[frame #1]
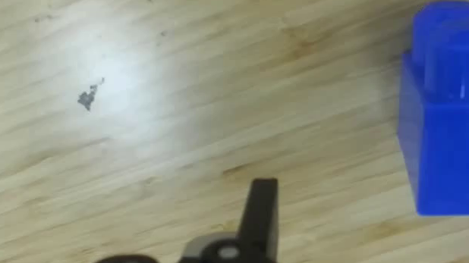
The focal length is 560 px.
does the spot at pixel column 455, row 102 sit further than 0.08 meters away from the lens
yes
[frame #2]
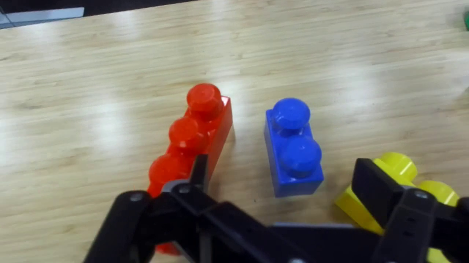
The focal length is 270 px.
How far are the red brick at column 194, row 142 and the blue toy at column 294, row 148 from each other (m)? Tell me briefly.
Close to 0.063 meters.
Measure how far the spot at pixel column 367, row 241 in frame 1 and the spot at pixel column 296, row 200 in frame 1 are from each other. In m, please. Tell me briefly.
About 0.039 meters, straight-line.
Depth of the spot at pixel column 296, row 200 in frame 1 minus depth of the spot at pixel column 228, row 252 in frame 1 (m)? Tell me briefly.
0.133 meters, approximately.
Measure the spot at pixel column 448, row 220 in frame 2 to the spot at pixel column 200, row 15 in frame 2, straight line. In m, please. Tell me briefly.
Close to 0.302 meters.
